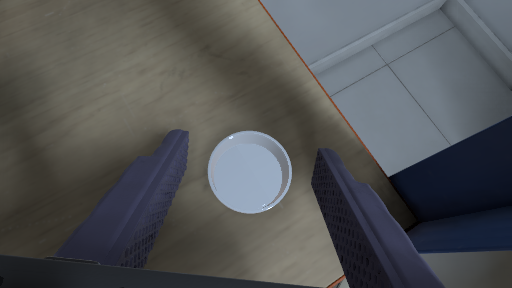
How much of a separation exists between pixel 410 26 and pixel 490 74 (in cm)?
37.3

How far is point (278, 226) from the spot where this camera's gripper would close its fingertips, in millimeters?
48

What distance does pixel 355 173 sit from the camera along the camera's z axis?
236 millimetres

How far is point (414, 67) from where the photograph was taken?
4.614 feet

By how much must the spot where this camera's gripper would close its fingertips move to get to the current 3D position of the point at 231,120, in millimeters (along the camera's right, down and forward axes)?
(-14, -24, 31)

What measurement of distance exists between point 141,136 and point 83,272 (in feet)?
0.544

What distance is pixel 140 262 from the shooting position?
0.117m

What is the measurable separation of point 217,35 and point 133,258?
0.627 ft

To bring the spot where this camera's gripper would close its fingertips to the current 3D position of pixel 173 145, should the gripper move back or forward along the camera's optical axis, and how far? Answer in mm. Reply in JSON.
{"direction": "back", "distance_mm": 33}

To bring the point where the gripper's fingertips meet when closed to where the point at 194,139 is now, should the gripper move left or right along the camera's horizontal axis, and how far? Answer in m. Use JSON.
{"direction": "left", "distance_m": 0.038}

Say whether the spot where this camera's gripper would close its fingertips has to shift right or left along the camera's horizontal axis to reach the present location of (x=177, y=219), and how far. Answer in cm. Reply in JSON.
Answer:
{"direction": "left", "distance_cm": 4.5}

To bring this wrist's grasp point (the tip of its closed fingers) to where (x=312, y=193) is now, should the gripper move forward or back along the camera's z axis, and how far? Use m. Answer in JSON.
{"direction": "forward", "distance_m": 0.021}

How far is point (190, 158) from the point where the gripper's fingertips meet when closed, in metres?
0.045

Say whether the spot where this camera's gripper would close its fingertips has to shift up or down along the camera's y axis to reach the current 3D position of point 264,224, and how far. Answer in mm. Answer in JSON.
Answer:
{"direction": "down", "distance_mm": 42}

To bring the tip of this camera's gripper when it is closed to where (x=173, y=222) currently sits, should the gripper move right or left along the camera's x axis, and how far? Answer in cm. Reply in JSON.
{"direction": "left", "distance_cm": 4.8}

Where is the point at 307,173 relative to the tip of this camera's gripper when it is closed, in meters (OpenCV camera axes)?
(0.037, 0.011, 0.025)

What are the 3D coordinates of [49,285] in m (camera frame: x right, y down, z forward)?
(-0.039, 0.027, 0.067)

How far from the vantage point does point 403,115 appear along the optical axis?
133.3cm

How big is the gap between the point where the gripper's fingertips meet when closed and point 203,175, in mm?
38

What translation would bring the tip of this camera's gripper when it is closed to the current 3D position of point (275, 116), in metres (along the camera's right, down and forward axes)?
(0.016, -0.027, 0.035)
